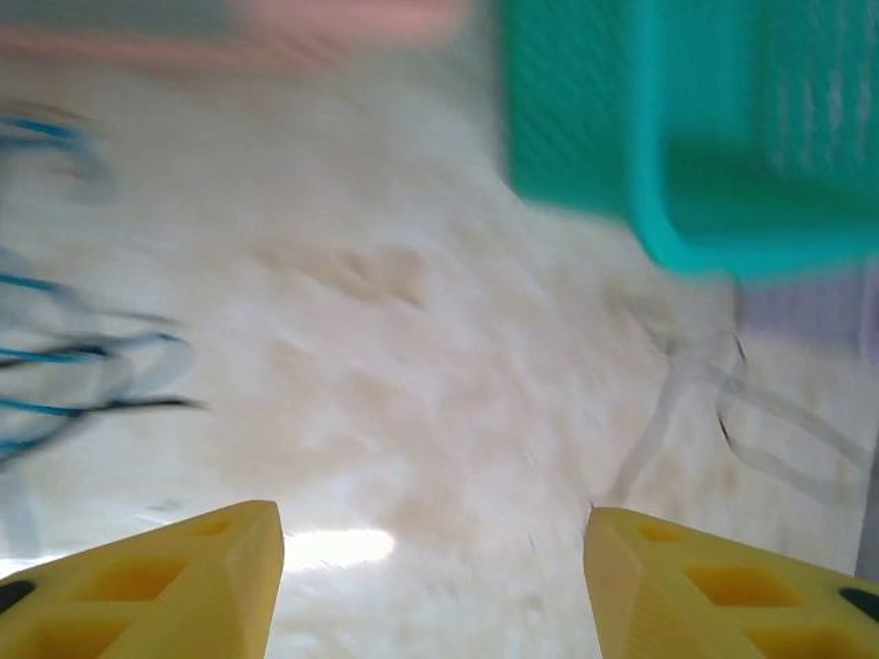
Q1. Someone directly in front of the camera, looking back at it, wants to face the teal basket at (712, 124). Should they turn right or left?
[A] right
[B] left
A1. [B]

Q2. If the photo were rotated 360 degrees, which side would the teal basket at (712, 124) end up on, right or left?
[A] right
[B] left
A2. [A]

